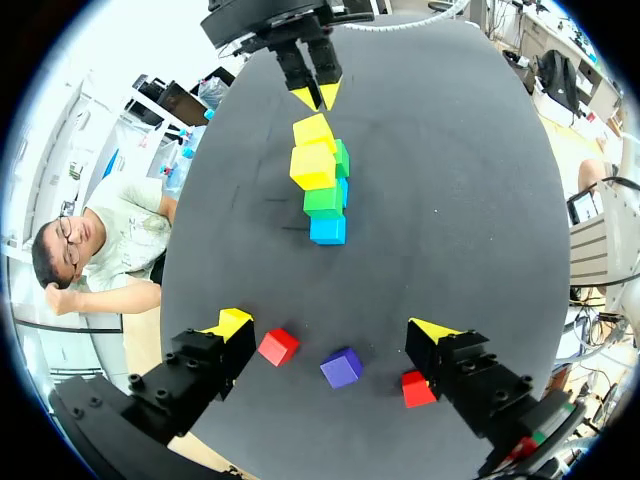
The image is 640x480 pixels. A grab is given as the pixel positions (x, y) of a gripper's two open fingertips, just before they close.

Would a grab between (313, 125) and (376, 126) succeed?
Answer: No

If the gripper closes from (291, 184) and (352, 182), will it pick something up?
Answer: Yes

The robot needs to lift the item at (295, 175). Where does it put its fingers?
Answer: [[285, 198], [358, 141]]

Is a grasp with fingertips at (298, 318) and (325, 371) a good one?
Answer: No

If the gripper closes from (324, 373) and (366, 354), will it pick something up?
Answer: Yes

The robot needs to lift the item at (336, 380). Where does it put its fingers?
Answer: [[343, 397], [345, 327]]

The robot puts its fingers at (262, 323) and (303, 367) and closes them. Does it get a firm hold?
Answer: Yes

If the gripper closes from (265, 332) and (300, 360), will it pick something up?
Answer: Yes

